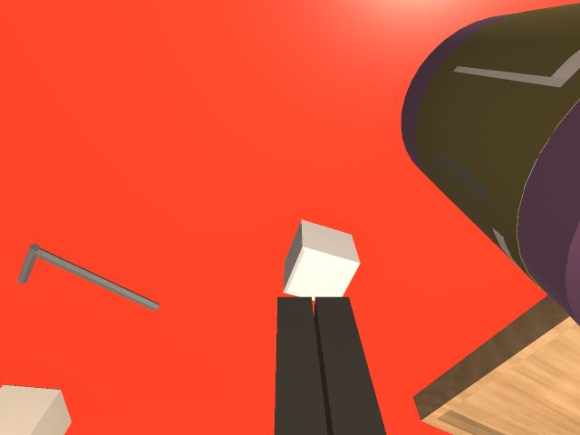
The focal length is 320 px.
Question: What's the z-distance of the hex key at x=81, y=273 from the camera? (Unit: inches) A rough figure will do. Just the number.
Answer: 5

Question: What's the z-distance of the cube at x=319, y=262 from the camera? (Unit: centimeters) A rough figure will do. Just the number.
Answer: 11

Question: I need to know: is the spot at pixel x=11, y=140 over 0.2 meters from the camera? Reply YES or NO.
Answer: NO

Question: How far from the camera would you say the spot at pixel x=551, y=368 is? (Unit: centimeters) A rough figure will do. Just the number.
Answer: 16

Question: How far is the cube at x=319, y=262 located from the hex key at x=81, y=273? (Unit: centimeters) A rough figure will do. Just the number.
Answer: 10

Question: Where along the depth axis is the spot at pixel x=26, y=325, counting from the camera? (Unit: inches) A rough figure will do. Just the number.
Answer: 6

